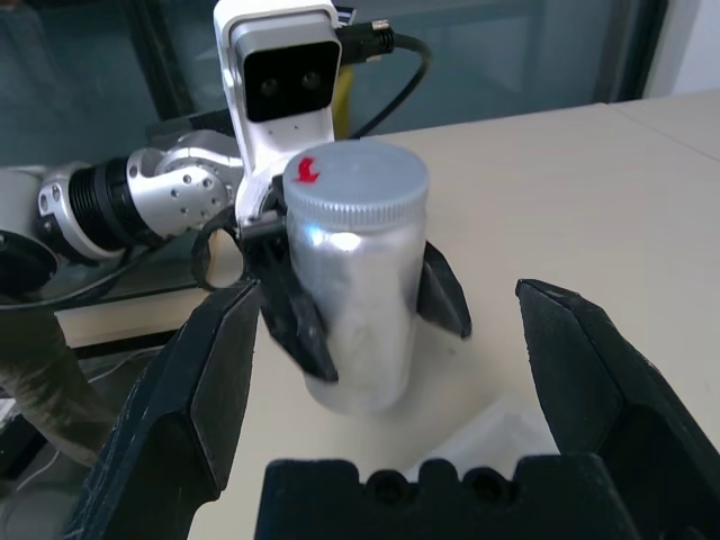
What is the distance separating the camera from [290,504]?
0.056 m

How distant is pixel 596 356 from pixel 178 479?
83 millimetres

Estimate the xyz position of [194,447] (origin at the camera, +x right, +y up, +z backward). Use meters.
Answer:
(-0.029, -0.032, -0.080)

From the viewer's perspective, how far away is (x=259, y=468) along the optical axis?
0.285 meters

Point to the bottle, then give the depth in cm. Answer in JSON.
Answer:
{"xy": [360, 304], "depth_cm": 16.8}

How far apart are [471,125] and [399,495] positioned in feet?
2.686

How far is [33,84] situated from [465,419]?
1067 mm

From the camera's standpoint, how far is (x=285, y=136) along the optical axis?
0.755ft

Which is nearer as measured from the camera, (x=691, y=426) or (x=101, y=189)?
(x=691, y=426)

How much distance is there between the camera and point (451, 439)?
275mm

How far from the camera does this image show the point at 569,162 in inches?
24.21

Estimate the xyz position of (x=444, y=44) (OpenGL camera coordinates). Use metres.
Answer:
(0.209, 0.501, -0.973)

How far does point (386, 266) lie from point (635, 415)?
9.5 cm

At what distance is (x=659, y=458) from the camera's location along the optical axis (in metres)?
0.072

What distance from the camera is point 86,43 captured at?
86.9cm

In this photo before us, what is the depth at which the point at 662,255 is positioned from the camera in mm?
416

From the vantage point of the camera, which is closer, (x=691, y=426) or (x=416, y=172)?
(x=691, y=426)
